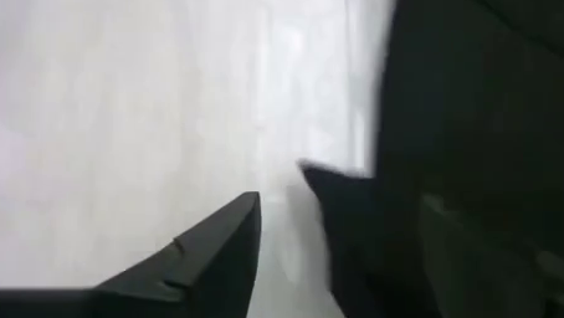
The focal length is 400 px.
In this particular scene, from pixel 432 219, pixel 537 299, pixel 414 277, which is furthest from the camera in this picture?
pixel 414 277

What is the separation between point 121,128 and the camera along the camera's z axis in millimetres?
178

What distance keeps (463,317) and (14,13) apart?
0.216 meters

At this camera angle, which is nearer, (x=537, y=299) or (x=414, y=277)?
(x=537, y=299)

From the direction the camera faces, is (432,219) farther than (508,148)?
No

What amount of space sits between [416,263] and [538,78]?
0.108 meters

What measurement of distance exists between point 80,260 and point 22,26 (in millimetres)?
109

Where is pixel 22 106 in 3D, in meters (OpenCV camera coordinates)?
(-0.111, -0.023, 0.178)

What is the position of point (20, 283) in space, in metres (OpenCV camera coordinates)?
(-0.100, 0.048, 0.162)

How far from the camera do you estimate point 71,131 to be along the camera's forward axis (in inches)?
6.95

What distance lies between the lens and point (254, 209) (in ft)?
0.310

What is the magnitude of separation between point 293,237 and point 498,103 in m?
0.115

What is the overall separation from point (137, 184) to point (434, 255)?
125 millimetres

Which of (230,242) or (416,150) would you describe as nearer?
(230,242)

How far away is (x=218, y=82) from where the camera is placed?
0.185 meters

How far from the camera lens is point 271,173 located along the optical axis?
6.99 inches

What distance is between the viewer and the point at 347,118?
0.185m

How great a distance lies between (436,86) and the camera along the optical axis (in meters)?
0.187

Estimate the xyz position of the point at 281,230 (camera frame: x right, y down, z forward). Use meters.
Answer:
(0.000, 0.030, 0.172)

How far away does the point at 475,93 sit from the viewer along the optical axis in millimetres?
185

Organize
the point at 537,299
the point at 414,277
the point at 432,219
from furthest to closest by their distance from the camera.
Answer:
the point at 414,277, the point at 432,219, the point at 537,299

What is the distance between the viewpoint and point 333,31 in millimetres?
194

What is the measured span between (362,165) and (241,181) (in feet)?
0.177
